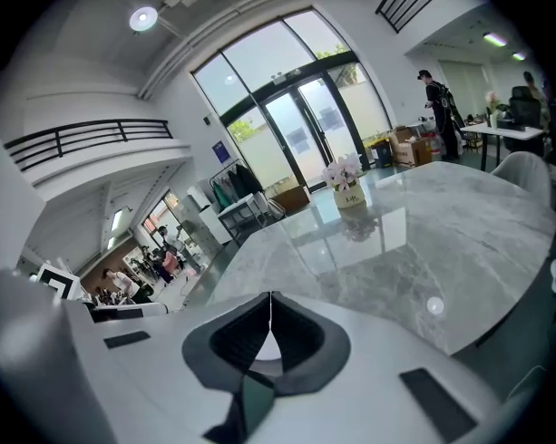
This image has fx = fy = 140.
Prompt: Please determine how far apart point (x=320, y=200) and the flower pot at (x=349, y=198) are. I need it in m.
Response: about 2.27 m

